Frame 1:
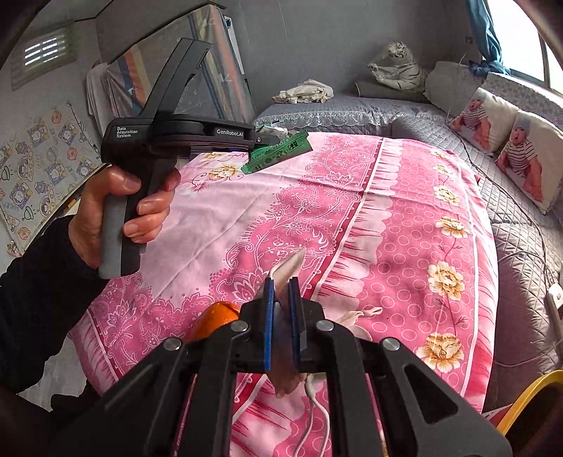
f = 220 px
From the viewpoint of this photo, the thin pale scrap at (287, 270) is 14 centimeters away.
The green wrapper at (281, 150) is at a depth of 21 centimeters.
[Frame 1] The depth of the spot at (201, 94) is 162 centimeters.
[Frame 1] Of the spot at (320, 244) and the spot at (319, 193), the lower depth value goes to the spot at (320, 244).
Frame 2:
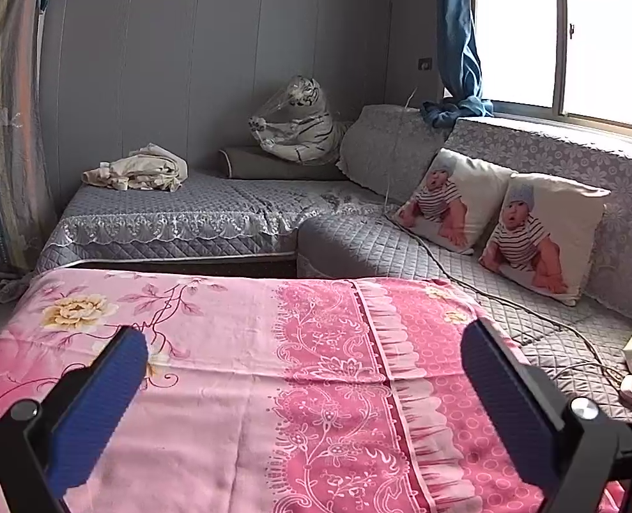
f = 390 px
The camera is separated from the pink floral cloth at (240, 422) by 37 centimeters.
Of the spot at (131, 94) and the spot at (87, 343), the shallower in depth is the spot at (87, 343).
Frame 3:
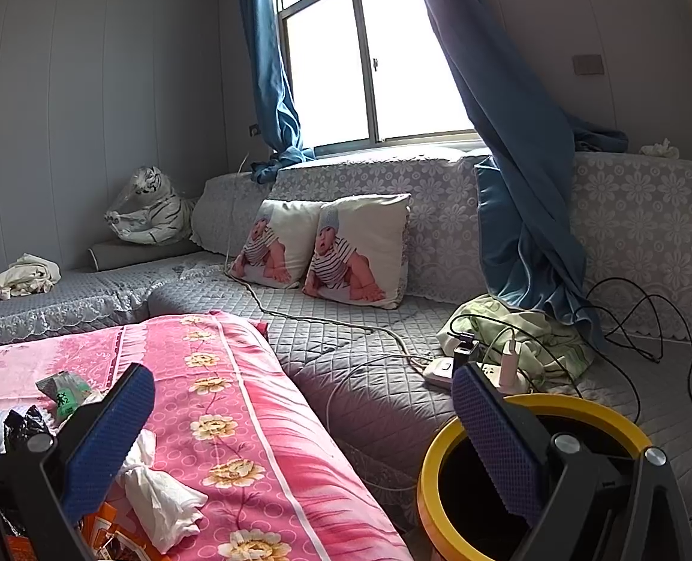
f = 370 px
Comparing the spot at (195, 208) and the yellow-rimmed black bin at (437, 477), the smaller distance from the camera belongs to the yellow-rimmed black bin at (437, 477).
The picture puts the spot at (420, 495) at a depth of 30 centimeters.
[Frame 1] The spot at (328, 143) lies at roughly 47 centimeters from the camera.
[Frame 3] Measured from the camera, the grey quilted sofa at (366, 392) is 67 centimeters away.
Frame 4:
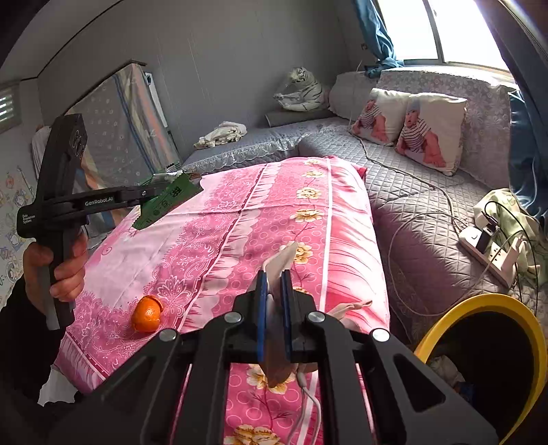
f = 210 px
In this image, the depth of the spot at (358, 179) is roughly 55 centimeters.
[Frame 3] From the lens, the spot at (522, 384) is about 59 centimeters away.
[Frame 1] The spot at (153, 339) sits 20 centimeters from the camera.
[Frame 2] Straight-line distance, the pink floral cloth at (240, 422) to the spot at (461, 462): 23 centimeters.
